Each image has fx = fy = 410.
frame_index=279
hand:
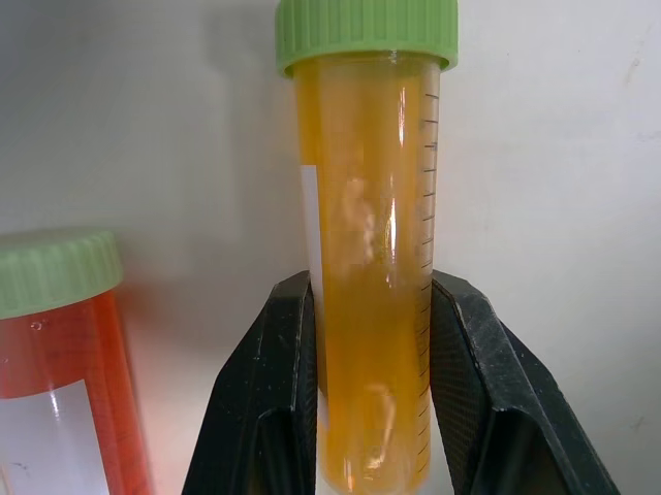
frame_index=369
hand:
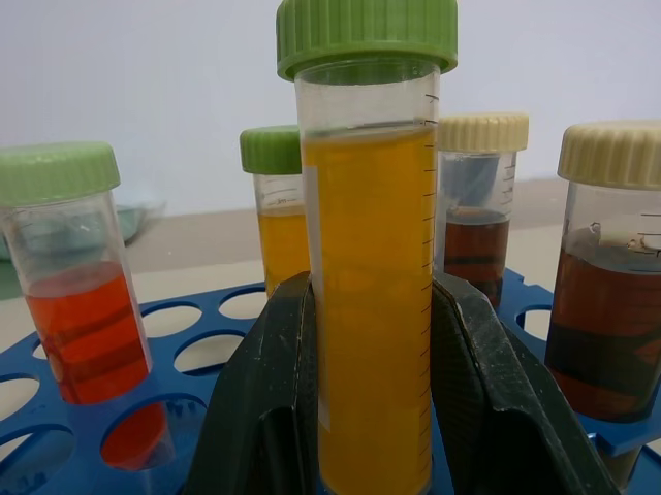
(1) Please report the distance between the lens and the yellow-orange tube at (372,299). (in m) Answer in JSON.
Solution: {"answer_m": 0.079}
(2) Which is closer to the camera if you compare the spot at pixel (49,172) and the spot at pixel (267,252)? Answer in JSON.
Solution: {"answer": "spot at pixel (49,172)"}
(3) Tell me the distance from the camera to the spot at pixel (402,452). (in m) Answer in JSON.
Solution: {"answer_m": 0.089}
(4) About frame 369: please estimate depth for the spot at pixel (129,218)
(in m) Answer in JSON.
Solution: {"answer_m": 0.427}
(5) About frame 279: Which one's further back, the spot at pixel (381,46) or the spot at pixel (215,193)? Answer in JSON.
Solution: {"answer": "spot at pixel (215,193)"}
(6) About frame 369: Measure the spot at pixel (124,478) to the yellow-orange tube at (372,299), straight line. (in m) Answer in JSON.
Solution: {"answer_m": 0.078}
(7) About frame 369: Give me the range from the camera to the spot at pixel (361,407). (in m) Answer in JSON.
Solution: {"answer_m": 0.086}
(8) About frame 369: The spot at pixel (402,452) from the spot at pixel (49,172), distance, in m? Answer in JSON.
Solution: {"answer_m": 0.109}
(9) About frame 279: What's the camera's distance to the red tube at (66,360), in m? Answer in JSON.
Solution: {"answer_m": 0.086}
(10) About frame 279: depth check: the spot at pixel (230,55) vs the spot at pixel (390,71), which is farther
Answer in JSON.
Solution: {"answer": "spot at pixel (230,55)"}
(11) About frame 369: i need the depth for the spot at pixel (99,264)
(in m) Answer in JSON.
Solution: {"answer_m": 0.120}
